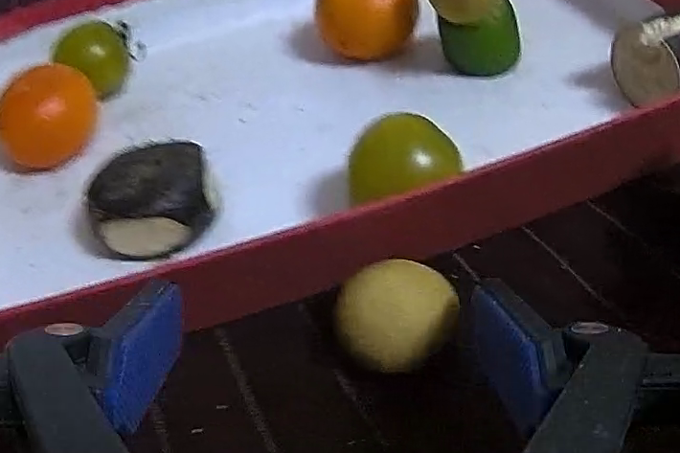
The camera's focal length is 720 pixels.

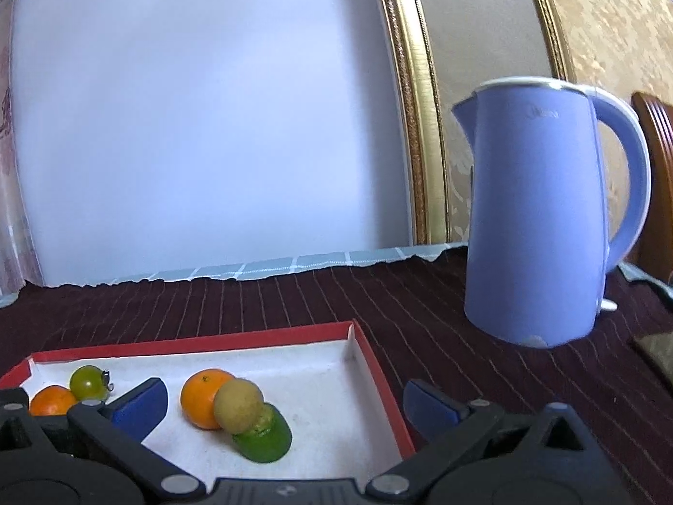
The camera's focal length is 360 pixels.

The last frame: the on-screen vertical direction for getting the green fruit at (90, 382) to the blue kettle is up
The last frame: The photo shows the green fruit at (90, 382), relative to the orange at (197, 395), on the left.
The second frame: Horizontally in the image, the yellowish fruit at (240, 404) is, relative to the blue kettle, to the left.
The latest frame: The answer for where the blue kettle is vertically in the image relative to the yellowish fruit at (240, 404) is up.
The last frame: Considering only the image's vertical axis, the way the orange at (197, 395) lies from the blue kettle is down.
